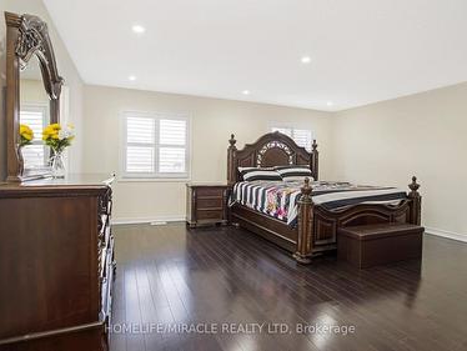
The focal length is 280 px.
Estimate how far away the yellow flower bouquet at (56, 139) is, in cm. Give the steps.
Opposite edges: (42, 138), (74, 138)
Real span: about 23.2 cm
Span in the image = 74 - 42 = 32 px
Depth = focal length * real span / span in the image = 280 * 23.2 / 32 = 203.0 cm
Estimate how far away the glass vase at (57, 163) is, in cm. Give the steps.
Opposite edges: (55, 150), (59, 178)
Real span: about 20.9 cm
Span in the image = sqrt((59 - 55)^2 + (178 - 150)^2) = 28 px
Depth = focal length * real span / span in the image = 280 * 20.9 / 28 = 209.0 cm
